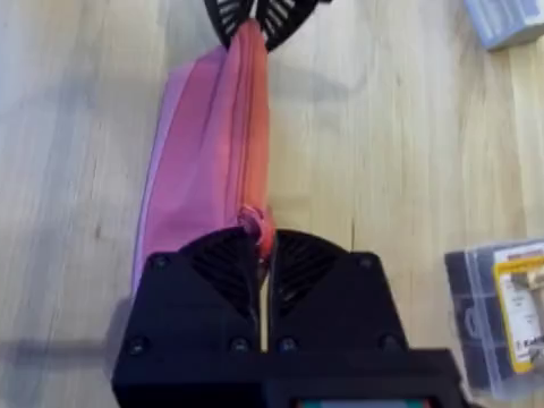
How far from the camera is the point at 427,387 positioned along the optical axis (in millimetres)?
97

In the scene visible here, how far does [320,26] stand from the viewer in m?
0.40

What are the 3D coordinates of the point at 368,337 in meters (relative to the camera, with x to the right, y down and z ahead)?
(0.028, 0.038, 0.120)

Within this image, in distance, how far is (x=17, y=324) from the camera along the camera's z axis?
0.844 feet

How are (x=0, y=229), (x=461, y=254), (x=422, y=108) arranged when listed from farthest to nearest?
(x=422, y=108) → (x=461, y=254) → (x=0, y=229)

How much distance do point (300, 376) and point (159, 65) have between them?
0.958 feet

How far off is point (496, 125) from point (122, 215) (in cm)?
42.4

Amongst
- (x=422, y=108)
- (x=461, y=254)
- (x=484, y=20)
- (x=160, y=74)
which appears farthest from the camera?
(x=484, y=20)

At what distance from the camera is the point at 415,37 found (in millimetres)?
455

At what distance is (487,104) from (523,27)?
0.09 metres

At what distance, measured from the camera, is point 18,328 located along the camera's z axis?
25.7 cm

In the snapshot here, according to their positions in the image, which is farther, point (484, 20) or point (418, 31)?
point (484, 20)

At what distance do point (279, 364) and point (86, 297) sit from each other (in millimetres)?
217

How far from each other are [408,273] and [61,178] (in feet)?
1.00

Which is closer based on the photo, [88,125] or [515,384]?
[88,125]

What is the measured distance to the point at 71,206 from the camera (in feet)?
0.93

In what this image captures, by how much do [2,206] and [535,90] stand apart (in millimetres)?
591

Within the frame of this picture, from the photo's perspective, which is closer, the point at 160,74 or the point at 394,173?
the point at 160,74

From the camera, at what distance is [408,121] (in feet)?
1.40

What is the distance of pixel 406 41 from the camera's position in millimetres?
448

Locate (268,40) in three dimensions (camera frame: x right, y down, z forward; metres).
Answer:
(-0.003, -0.111, 0.278)

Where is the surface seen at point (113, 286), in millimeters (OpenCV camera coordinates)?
(-109, 57, 284)

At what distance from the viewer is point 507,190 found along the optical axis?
0.47m
